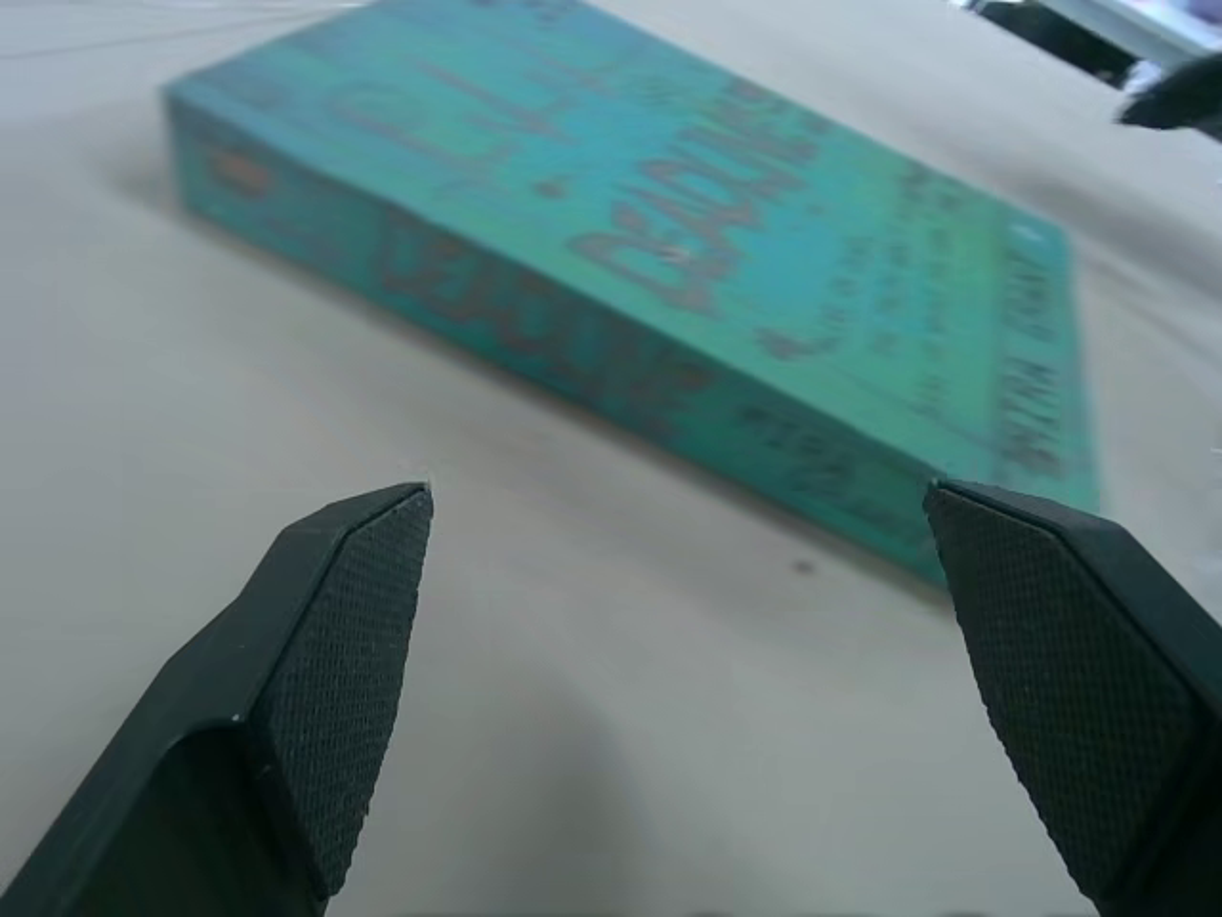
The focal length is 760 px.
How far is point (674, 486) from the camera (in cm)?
16.6
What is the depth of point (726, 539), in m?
0.16
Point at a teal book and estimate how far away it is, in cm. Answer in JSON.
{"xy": [650, 251], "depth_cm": 17.1}
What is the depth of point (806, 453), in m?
0.16
